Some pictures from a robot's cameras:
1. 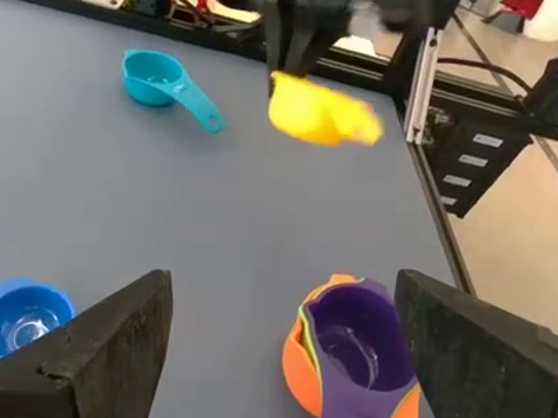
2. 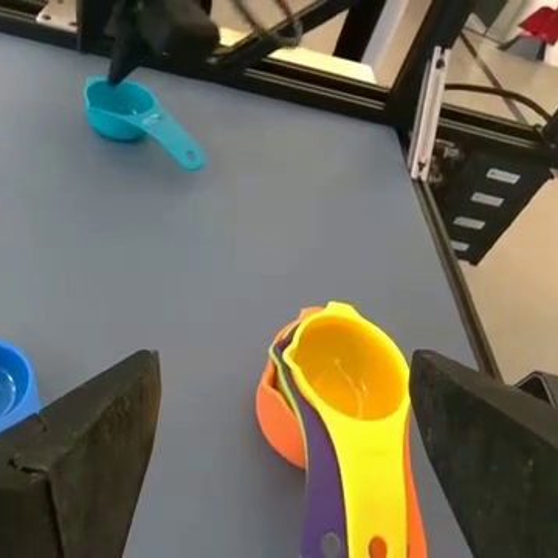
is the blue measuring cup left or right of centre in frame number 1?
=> Left
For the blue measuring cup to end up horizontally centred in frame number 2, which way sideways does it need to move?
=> Right
